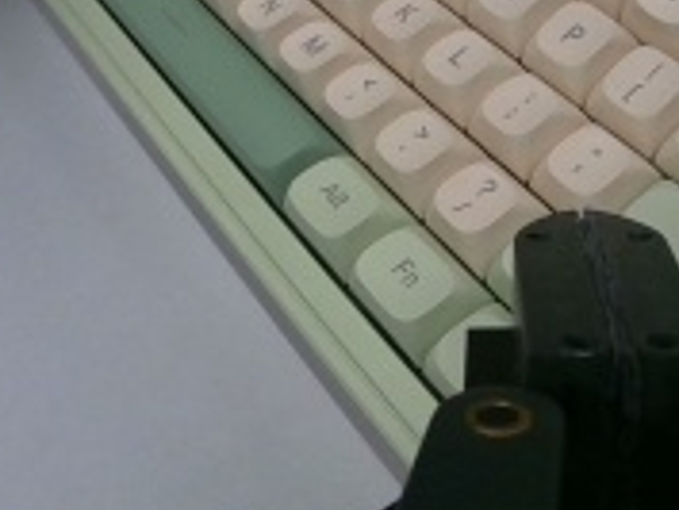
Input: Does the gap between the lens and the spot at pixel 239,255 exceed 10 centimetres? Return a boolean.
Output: True
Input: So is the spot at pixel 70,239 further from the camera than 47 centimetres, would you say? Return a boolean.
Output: False
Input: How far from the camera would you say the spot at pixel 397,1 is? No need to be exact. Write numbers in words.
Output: Eighteen centimetres
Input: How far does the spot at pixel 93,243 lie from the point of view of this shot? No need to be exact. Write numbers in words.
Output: Twenty-two centimetres
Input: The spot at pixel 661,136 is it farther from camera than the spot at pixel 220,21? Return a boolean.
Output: False
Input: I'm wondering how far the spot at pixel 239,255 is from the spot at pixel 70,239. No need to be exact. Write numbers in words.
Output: Six centimetres
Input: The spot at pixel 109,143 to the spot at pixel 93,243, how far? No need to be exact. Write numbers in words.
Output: Three centimetres
